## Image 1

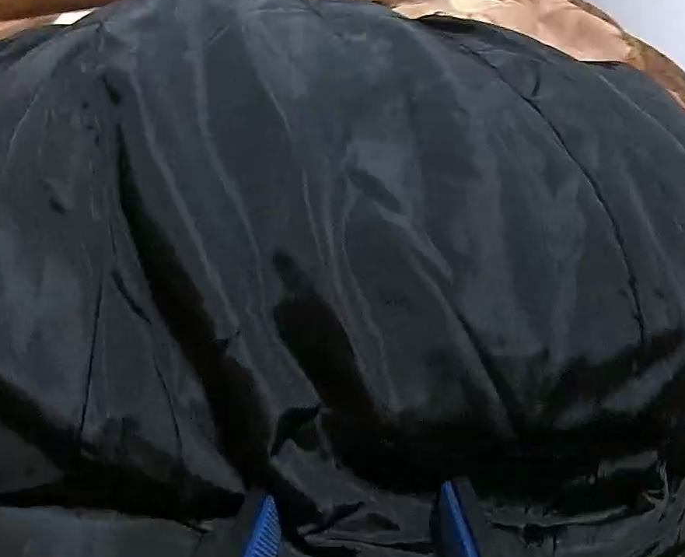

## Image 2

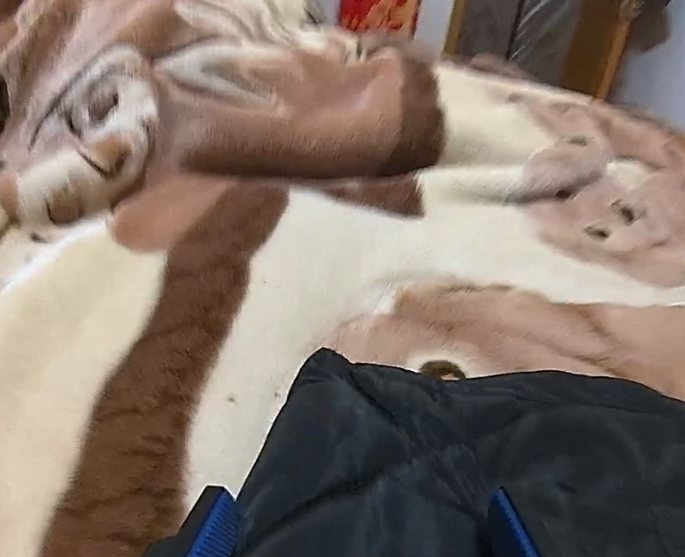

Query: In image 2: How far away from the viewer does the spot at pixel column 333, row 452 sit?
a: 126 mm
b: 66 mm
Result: a
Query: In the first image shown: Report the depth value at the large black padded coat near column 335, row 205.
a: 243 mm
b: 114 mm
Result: b
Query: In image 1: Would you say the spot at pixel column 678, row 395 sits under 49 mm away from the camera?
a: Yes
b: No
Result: b
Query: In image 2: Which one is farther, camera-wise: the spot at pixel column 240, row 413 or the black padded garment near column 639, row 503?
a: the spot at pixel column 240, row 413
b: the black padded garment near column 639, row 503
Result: a
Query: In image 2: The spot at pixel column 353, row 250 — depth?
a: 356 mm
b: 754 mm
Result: a
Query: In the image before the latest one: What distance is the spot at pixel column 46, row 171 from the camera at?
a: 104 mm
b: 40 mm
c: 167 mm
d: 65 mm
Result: a
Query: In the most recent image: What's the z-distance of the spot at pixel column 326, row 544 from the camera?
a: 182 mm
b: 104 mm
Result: b
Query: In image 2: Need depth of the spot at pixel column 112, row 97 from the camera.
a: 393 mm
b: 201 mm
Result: a
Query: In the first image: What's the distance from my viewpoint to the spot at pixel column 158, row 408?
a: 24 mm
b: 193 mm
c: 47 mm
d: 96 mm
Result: d
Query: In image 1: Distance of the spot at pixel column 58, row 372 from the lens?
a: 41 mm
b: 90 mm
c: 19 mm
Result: b
